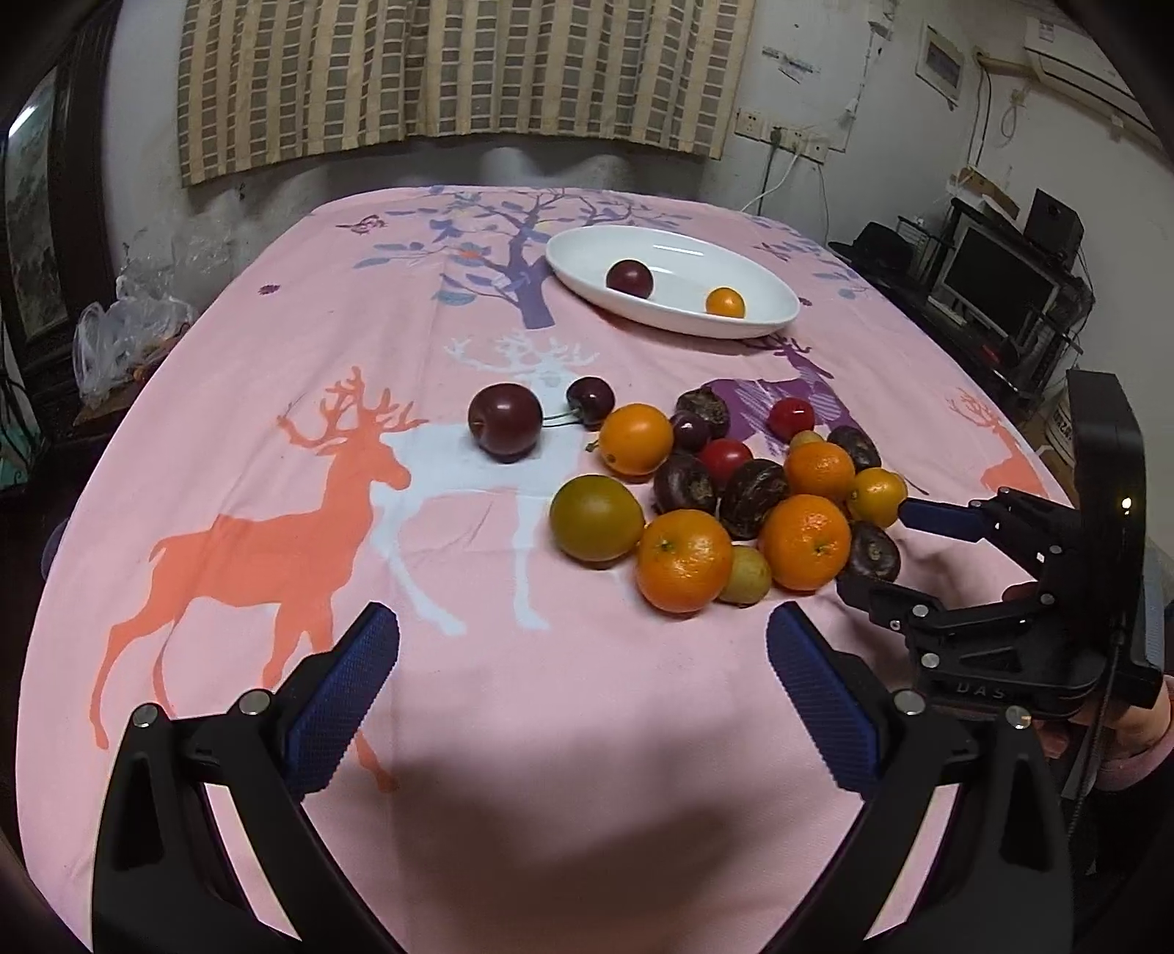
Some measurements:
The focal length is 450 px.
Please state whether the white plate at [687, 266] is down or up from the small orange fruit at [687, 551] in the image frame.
up
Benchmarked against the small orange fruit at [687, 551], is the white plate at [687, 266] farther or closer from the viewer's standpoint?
farther
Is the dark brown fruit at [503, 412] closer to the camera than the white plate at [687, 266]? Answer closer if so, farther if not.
closer
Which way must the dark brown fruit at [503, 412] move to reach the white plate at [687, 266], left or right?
right
